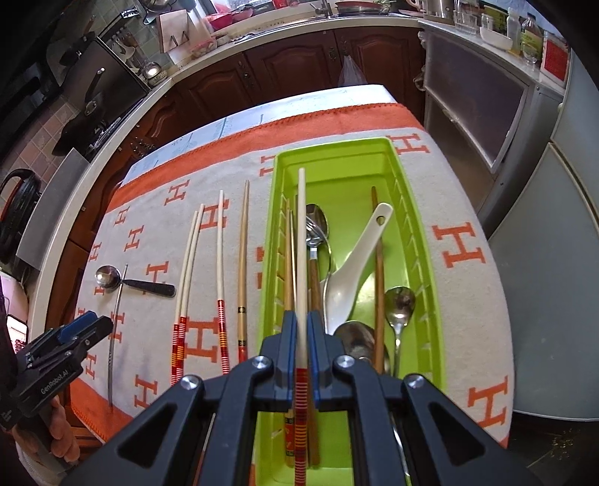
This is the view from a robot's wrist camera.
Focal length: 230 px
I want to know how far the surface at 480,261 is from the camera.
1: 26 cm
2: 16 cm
2
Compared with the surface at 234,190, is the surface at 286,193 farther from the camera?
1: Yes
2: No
2
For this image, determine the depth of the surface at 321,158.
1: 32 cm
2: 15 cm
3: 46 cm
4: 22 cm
4
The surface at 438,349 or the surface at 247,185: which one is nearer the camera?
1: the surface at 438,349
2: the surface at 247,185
1
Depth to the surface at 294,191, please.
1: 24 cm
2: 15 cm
1
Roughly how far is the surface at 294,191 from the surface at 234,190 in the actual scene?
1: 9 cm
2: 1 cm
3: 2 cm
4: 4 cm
1
